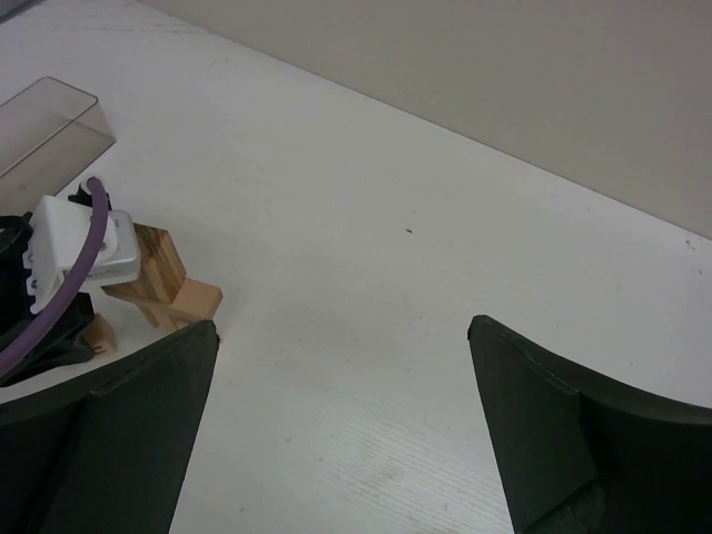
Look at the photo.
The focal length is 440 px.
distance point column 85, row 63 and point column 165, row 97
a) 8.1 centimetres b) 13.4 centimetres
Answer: b)
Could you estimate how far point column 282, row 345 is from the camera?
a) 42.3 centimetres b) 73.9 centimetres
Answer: a)
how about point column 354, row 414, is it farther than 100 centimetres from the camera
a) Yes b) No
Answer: b)
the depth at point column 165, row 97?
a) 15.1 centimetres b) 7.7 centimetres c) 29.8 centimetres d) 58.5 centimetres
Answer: d)
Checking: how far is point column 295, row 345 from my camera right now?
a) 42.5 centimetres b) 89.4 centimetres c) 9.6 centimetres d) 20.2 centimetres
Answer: a)
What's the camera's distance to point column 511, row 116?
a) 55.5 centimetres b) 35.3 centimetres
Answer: a)
